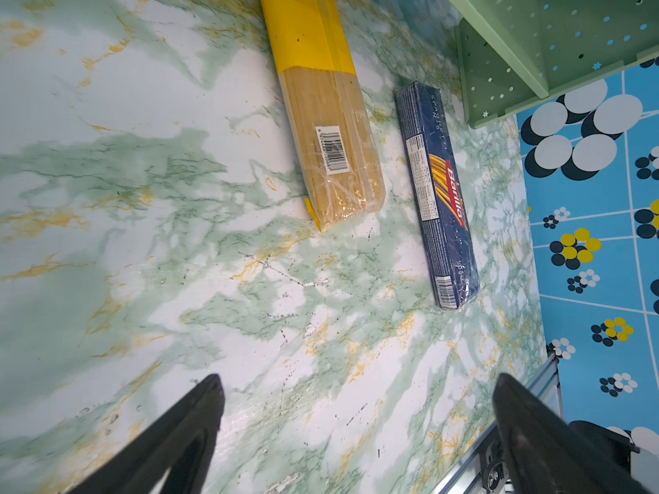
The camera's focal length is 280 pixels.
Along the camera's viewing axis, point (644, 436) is 53 centimeters out.
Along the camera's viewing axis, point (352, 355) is 27 centimeters out.
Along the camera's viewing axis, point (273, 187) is 23 centimeters out.
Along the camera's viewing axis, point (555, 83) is 35 centimeters out.
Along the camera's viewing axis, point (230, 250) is 21 centimeters out.
